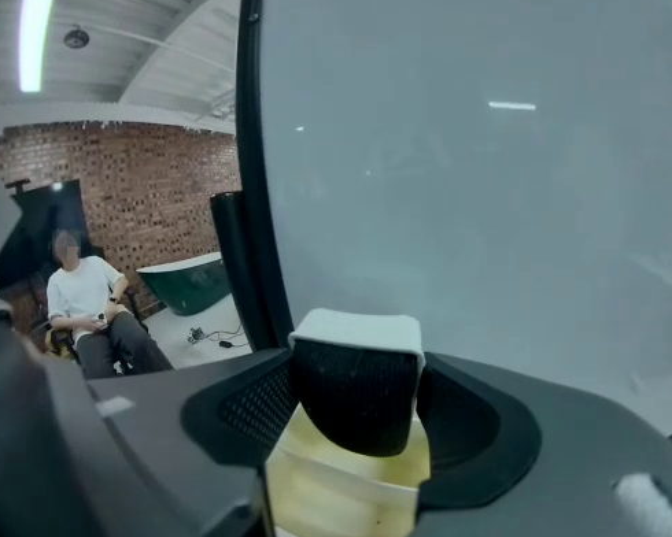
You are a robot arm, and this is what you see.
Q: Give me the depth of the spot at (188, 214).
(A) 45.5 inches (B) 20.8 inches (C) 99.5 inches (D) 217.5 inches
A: (C)
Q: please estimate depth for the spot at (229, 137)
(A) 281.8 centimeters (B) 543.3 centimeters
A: (A)
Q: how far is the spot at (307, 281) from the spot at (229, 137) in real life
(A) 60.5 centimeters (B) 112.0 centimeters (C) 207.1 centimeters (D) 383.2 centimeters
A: (D)
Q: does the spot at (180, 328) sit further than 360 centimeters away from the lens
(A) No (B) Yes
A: (A)
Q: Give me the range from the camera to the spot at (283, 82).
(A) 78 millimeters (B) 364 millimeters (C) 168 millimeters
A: (A)
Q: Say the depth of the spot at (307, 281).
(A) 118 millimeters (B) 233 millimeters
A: (A)
